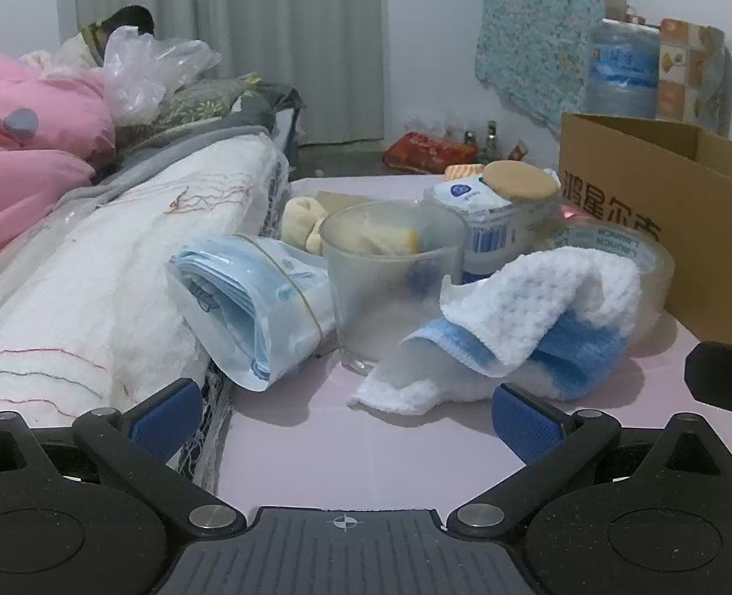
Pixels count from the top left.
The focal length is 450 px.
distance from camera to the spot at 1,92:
0.40 meters
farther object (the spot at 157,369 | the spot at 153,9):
The spot at 153,9
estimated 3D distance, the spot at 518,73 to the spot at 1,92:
2.15 meters
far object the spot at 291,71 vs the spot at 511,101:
The spot at 291,71
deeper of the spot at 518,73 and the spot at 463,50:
The spot at 463,50
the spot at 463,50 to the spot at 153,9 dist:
1.99 meters
